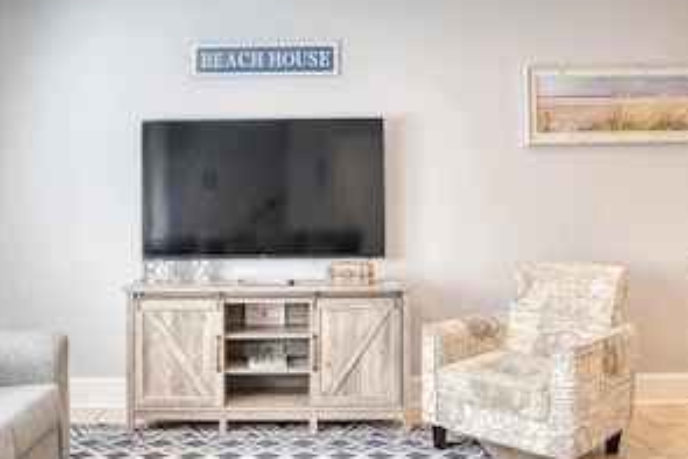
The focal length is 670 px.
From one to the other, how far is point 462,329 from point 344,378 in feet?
2.25

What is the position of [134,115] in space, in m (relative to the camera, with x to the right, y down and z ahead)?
(-1.31, -0.71, 4.03)

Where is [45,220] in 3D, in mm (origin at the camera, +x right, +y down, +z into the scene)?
(-1868, -58, 3999)

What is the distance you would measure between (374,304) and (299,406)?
69 cm

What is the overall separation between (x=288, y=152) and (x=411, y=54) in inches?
38.8

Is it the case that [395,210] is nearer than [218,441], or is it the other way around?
[218,441]

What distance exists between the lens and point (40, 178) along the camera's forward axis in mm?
3991

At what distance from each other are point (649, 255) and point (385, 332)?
1.80 m

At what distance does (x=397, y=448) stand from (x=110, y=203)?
7.14 ft

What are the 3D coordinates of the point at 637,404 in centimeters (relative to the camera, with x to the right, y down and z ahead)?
(173, 104, 440)

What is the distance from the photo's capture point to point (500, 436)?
10.8 ft

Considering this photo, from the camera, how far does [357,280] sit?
389cm

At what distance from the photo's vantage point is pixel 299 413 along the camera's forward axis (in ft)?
12.2

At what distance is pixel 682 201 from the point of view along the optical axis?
443 cm

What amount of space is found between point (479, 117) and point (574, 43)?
0.75m

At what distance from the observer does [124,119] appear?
4.03 m

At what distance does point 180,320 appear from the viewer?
3.61 m

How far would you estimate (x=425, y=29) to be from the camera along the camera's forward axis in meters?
4.21

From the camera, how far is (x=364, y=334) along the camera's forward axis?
3734mm

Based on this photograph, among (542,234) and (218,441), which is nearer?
(218,441)
